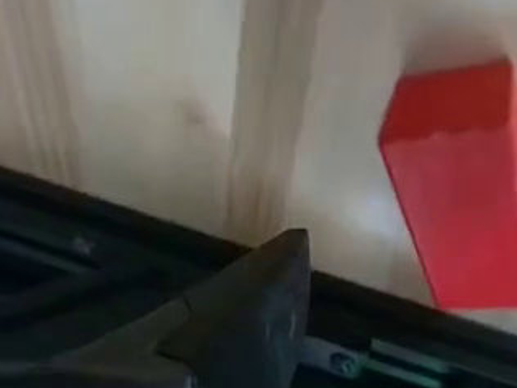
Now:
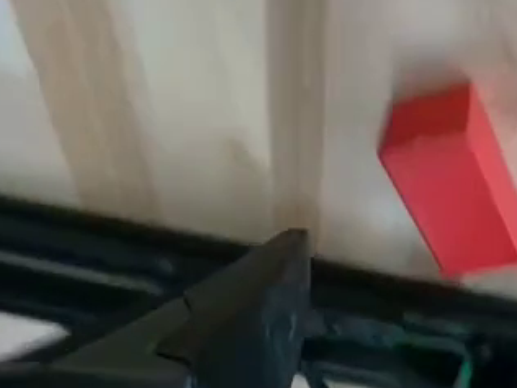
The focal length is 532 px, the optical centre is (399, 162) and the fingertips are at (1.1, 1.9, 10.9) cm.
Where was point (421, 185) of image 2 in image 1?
[429, 190]
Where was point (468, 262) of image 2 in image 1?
[474, 294]
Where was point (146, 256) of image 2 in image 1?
[60, 229]
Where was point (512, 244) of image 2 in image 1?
out of view
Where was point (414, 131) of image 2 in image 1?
[428, 115]
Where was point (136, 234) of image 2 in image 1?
[55, 202]
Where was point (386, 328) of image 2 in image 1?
[349, 353]
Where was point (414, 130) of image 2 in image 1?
[429, 113]
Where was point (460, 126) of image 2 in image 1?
[490, 114]
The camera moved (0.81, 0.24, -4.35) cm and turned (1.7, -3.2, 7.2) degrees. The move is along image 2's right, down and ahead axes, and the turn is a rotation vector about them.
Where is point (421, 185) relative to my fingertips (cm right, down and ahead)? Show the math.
Same point in image 1: (429, 190)
Lens distortion: small
Without the rotation = (429, 190) rotated by (-1.7, 3.2, -7.2) degrees = (463, 200)
Shift in x = 463 - 421 = 42 px
Pixels from centre = 463 - 399 = 64 px
Depth = (focal length * move right - pixels from centre * move ahead) / shift = (532 * 0.81 - 64 * (-4.35)) / 42 = (430.92 - (-278.4)) / 42 = 709.32 / 42 = 16.9 cm
Right of the camera = (x - centre x) * depth / focal length = (421 - 399) * 16.9 / 532 = 0.7 cm
Down from the camera = (y - centre y) * depth / focal length = (185 - 162) * 16.9 / 532 = 0.7 cm
Offset = (right, down, depth) - fingertips = (0.7, 0.7, 16.9) - (1.1, 1.9, 10.9) = (-0.4, -1.2, 6.0) cm
Between the fingers? no
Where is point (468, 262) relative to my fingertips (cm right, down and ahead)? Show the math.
Same point in image 1: (474, 294)
Lens distortion: small
Without the rotation = (474, 294) rotated by (-1.7, 3.2, -7.2) degrees = (523, 300)
Shift in x = 523 - 468 = 55 px
Pixels from centre = 523 - 399 = 124 px
Depth = (focal length * move right - pixels from centre * move ahead) / shift = (532 * 0.81 - 124 * (-4.35)) / 55 = (430.92 - (-539.4)) / 55 = 970.32 / 55 = 17.6 cm
Right of the camera = (x - centre x) * depth / focal length = (468 - 399) * 17.6 / 532 = 2.3 cm
Down from the camera = (y - centre y) * depth / focal length = (262 - 162) * 17.6 / 532 = 3.3 cm
Offset = (right, down, depth) - fingertips = (2.3, 3.3, 17.6) - (1.1, 1.9, 10.9) = (1.2, 1.4, 6.7) cm
Between the fingers? no
